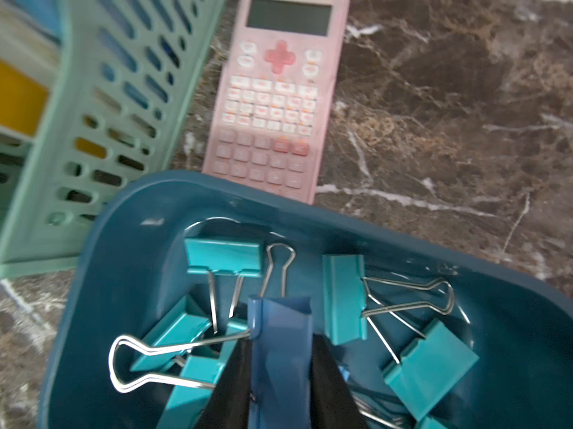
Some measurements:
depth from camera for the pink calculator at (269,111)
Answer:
~16.8cm
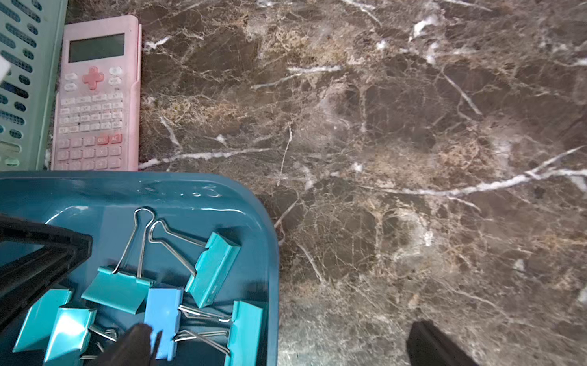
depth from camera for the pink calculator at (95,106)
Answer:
~23.5cm
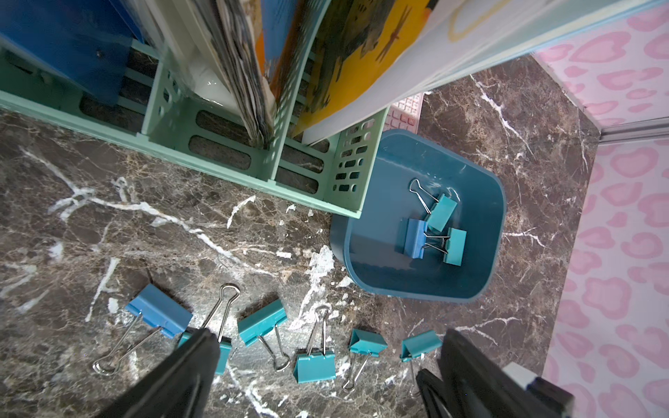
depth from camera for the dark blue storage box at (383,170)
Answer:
~31.7cm
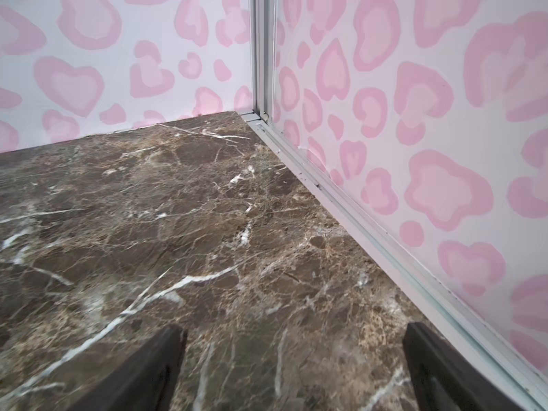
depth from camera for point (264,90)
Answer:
~47.8cm
